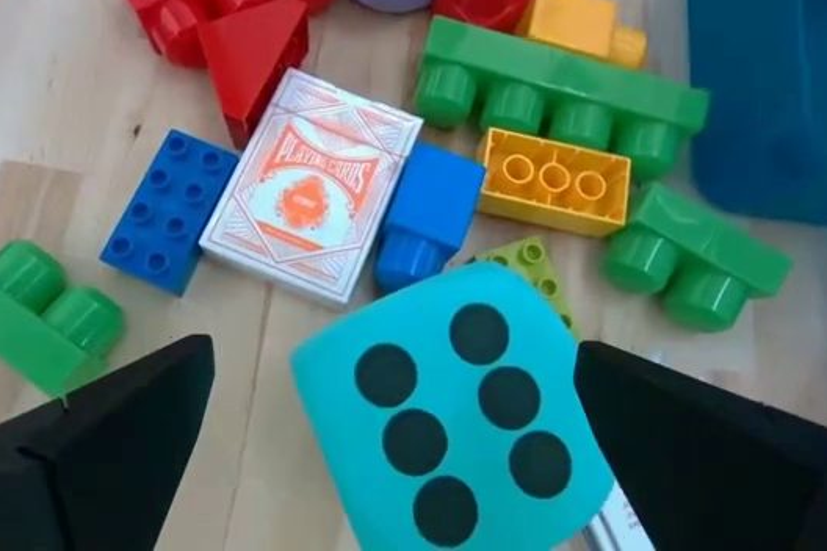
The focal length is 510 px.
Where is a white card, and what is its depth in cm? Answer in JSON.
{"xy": [312, 180], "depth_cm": 21.8}
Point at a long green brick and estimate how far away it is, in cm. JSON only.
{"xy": [559, 99], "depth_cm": 22.6}
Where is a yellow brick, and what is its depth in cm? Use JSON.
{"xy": [556, 179], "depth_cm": 22.2}
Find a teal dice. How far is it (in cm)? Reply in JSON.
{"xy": [451, 404], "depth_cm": 13.8}
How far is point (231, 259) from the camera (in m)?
0.210
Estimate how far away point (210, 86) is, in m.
0.246
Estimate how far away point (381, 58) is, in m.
0.255
